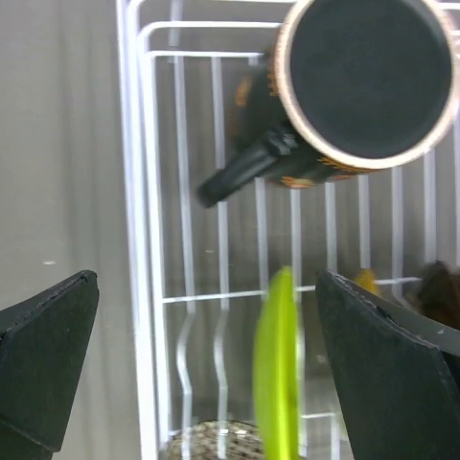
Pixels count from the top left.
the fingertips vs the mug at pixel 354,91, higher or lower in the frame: lower
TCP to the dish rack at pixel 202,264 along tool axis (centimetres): 10.1
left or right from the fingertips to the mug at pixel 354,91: right
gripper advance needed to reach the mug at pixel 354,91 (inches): 3.8
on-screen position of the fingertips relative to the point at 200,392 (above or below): above
